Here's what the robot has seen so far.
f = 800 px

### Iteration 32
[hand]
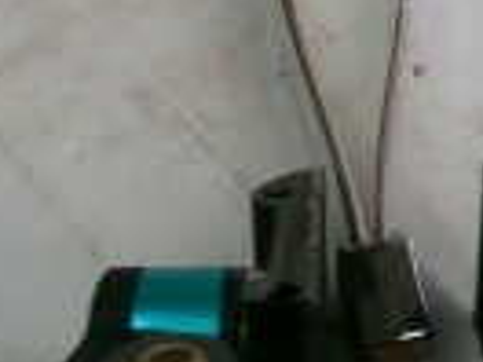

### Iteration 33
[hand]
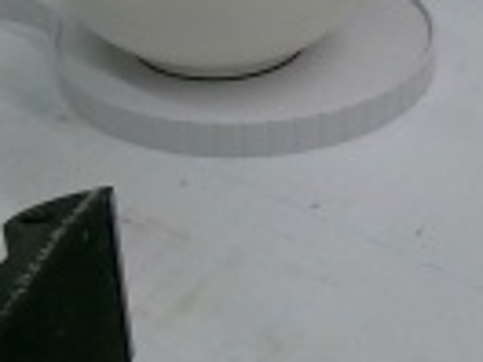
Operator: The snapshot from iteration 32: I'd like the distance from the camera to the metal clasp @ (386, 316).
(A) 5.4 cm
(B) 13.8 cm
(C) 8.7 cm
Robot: C
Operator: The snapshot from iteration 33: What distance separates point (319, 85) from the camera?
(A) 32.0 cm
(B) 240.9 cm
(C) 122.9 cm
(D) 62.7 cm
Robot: A
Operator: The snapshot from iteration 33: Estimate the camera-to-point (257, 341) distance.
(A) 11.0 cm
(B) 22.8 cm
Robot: B
